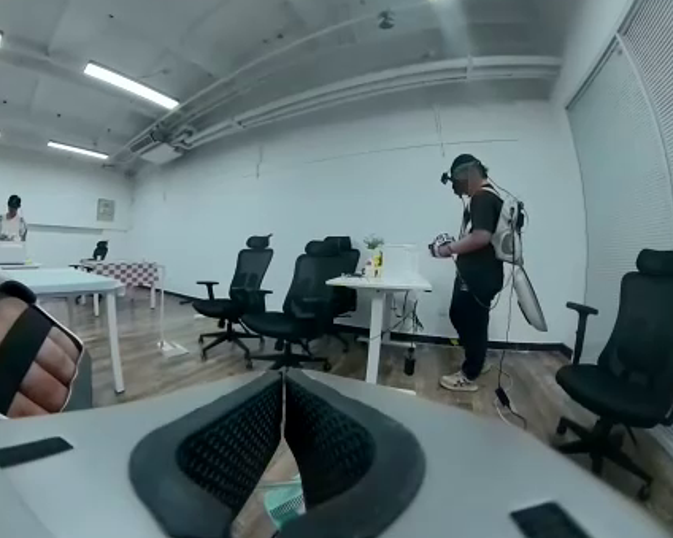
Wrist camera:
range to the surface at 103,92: 193.2 cm
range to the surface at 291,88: 287.5 cm
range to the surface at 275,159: 318.6 cm
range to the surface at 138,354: 161.9 cm
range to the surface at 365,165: 275.3 cm
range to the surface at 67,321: 178.8 cm
